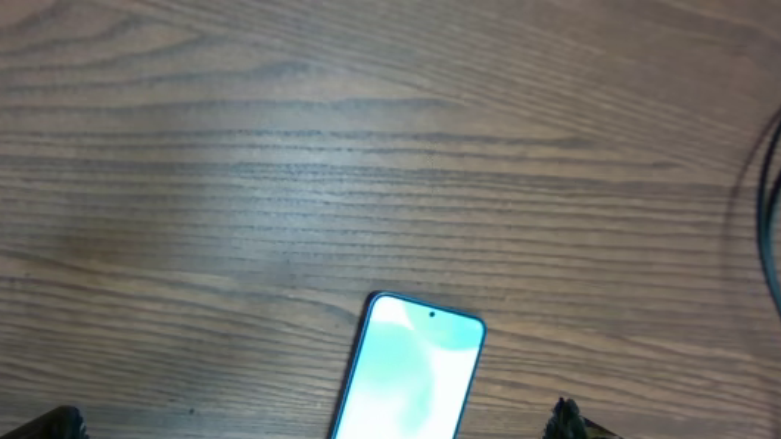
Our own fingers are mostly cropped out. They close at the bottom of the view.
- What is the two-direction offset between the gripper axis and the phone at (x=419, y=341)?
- 0.054 m to the right, then 0.085 m down.
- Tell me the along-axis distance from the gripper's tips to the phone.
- Approximately 0.155 m.
